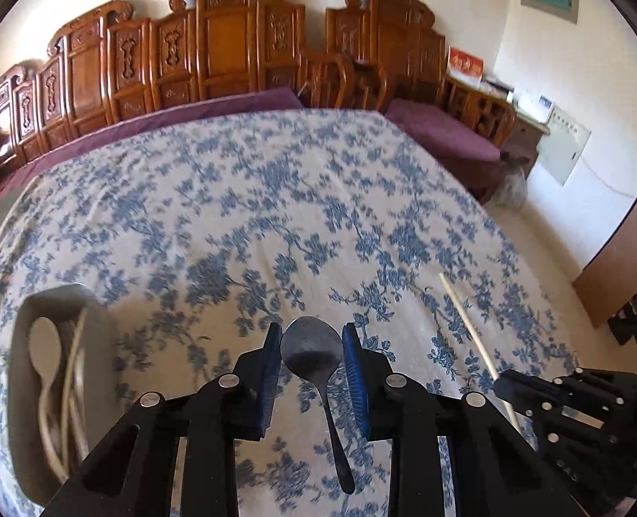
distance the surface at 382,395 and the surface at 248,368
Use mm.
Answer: Somewhere around 48 mm.
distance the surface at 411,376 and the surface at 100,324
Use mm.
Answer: Somewhere around 281 mm.
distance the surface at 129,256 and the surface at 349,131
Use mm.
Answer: Somewhere around 470 mm.
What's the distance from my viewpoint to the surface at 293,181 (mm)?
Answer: It's 370 mm away.
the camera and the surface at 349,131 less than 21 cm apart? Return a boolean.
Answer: false
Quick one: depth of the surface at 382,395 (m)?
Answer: I'd say 0.076 m.
